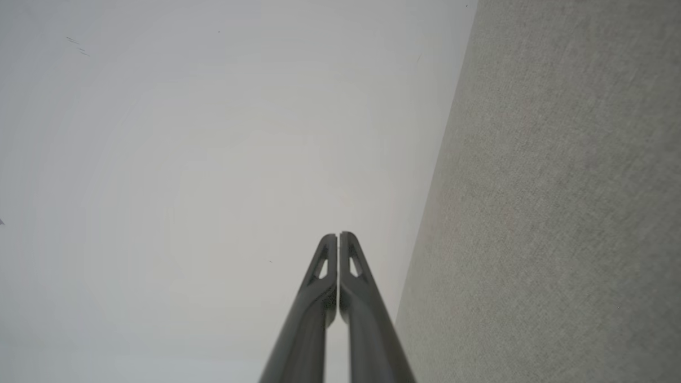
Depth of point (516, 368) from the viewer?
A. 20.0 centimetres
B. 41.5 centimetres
A

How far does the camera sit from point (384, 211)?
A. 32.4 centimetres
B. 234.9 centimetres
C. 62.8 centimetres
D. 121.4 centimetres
C

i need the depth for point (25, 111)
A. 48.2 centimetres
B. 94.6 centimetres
A

